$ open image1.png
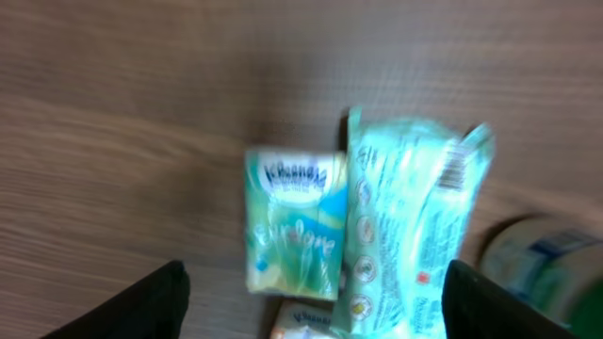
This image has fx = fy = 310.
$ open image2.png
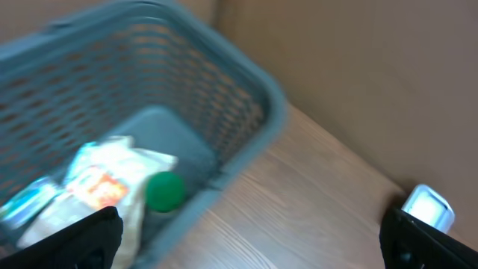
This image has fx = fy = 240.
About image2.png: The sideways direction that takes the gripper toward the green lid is left.
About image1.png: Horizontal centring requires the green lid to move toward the left.
